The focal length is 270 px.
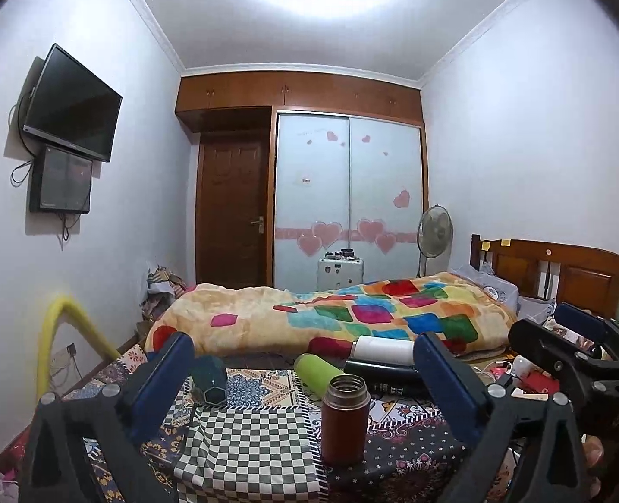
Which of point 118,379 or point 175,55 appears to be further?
point 175,55

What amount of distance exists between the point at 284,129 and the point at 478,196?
1780 millimetres

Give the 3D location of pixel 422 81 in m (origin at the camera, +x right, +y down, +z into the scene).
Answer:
(1.206, -1.811, 2.214)

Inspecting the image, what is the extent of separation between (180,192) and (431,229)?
2478 millimetres

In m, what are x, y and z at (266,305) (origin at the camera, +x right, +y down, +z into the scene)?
(-0.161, 0.204, 0.982)

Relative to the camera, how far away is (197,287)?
1.078 metres

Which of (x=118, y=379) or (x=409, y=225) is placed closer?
(x=118, y=379)

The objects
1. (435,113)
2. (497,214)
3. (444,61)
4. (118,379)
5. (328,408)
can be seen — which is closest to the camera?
(328,408)

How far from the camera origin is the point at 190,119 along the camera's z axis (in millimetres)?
2374

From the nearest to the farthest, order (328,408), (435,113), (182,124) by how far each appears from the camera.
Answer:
(328,408) < (435,113) < (182,124)

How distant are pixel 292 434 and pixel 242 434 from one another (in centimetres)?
7.7

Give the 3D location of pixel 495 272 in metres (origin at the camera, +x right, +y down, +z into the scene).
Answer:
(1.245, 0.131, 1.456)

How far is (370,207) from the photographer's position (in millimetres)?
2421

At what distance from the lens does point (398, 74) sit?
2.221 meters

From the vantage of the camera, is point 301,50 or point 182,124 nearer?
point 301,50

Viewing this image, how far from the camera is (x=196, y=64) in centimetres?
200.7

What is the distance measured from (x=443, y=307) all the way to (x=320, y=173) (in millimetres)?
1706

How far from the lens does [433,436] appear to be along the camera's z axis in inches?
11.82

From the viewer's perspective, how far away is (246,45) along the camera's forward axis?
1.803m

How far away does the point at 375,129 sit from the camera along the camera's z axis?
7.745ft

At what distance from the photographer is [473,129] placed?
159.8 centimetres

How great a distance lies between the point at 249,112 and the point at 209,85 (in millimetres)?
531

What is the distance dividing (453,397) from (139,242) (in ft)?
7.034
